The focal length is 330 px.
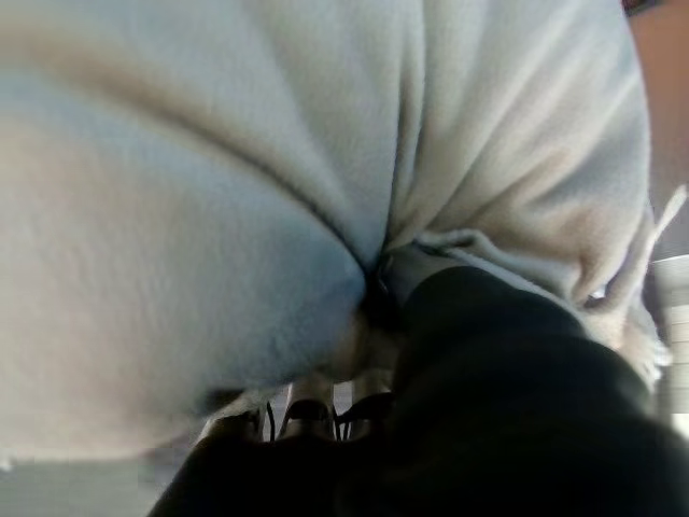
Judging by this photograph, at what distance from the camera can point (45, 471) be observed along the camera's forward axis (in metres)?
0.393

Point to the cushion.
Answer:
(194, 194)
